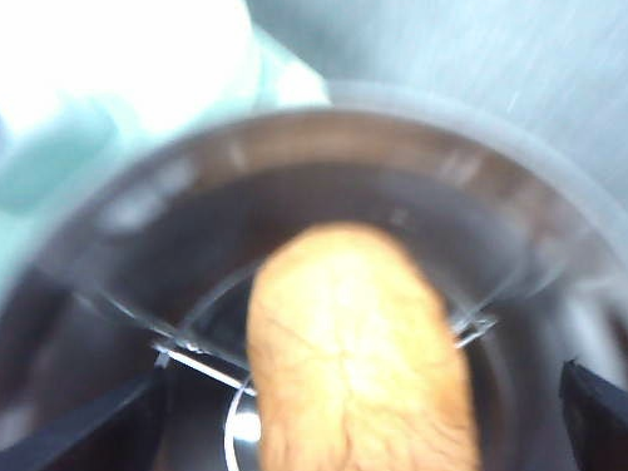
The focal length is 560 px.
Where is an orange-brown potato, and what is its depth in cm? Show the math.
Position in the image: (362, 387)
Edge pixels: (257, 404), (469, 379)
Apparent span = √((469 − 257)² + (404 − 379)²) = 213 px
Real span ≈ 5.0 cm
Depth = focal length × real span / apparent span = 560 × 5.0 / 213 = 13.1 cm
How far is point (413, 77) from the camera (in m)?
0.28
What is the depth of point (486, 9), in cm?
28.7
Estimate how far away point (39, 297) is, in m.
0.12
